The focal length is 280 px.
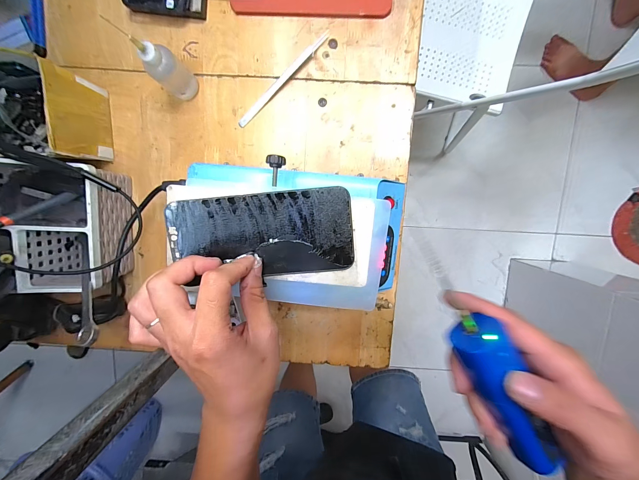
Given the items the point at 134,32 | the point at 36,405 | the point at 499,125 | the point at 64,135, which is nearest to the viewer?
the point at 64,135

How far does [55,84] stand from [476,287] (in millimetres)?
1268

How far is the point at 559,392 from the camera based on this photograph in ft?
0.577

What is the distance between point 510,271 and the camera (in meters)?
1.071

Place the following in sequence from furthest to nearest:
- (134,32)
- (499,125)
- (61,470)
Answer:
1. (499,125)
2. (134,32)
3. (61,470)

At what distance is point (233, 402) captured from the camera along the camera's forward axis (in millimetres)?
209

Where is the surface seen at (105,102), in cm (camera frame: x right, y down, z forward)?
(-27.9, -17.9, 36.0)

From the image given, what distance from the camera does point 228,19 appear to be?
0.346m

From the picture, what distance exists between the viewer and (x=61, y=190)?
0.334 m

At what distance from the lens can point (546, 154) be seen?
99.7cm

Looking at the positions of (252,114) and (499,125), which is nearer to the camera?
(252,114)

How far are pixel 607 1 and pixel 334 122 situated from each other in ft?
3.811

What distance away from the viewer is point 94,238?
322mm

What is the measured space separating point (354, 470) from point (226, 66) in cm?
48.4

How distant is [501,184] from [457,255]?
31.7 cm

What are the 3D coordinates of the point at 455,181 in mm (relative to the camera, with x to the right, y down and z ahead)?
(510, -218, 1034)

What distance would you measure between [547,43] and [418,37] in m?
0.936

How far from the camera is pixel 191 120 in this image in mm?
369

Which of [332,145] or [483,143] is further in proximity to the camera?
[483,143]

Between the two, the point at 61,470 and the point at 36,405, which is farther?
the point at 36,405

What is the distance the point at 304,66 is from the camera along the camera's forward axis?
0.353m

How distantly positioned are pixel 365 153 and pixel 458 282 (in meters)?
0.927

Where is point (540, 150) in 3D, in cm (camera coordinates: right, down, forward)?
(80.0, -32.3, 99.6)
